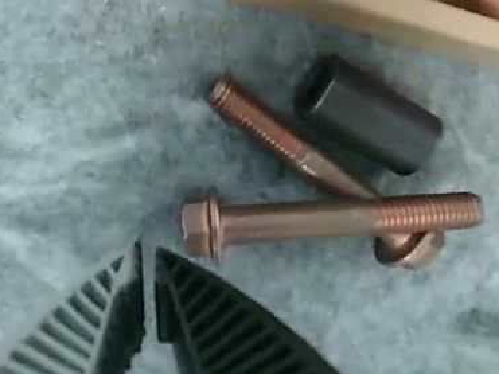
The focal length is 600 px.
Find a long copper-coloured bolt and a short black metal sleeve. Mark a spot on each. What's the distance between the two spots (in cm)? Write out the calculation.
Long copper-coloured bolt: at (211, 226), depth ≈ 14.7 cm
Short black metal sleeve: at (346, 105), depth ≈ 14.7 cm
Offset in the image plane ≈ 4.4 cm
Depth offset = 14.7 - 14.7 = 0.0 cm
Straight-line distance = sqrt(offset in the image plane^2 + depth offset^2) = sqrt(4.4^2 + 0.0^2) = 4.4 cm
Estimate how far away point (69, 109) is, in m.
0.15
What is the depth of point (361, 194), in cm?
15.6
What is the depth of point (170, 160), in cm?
15.2
